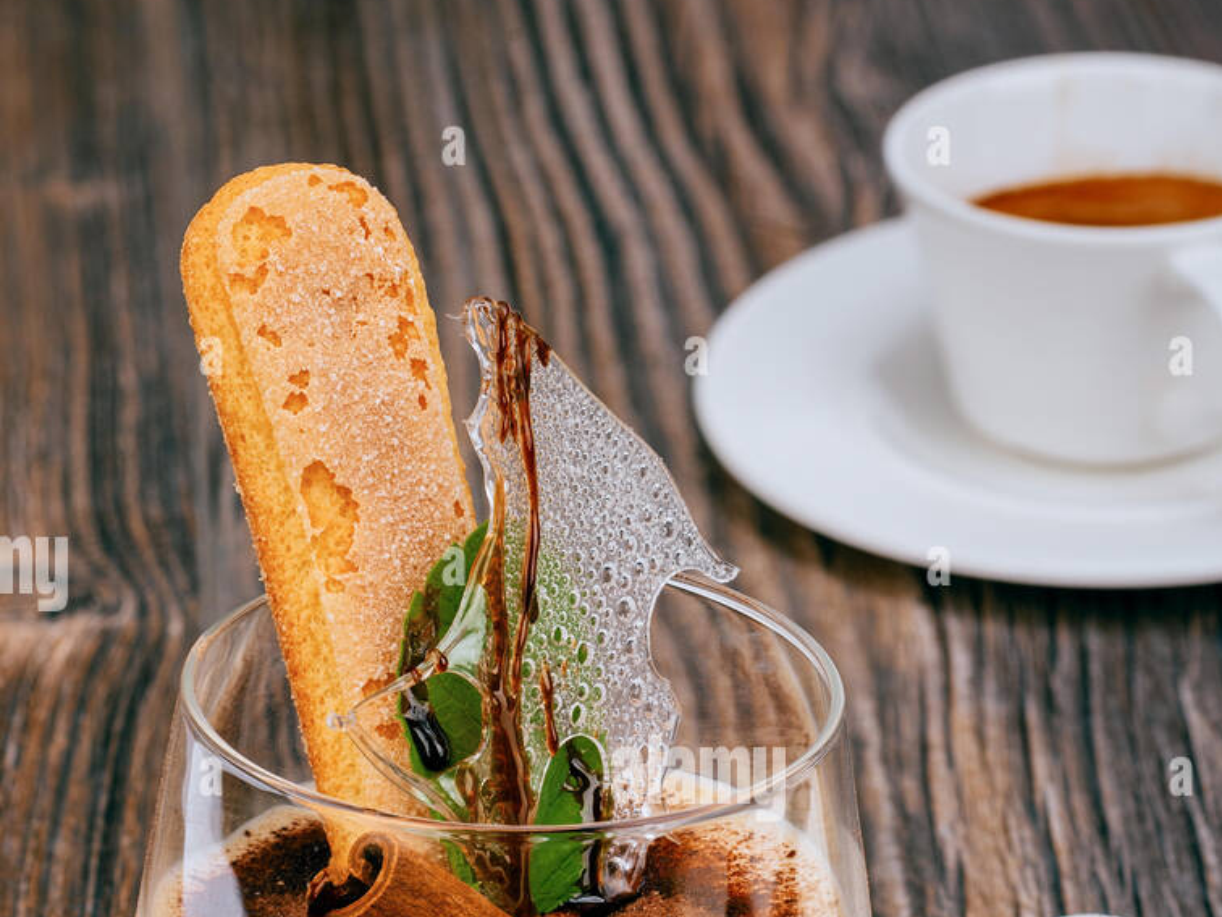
breadth of the ladyfinger biscuit at pixel column 328, row 429 - 2.3 centimeters
distance from the caramel sugar shard at pixel column 582, row 552 to the ladyfinger biscuit at pixel column 328, row 429 - 3.0 centimeters
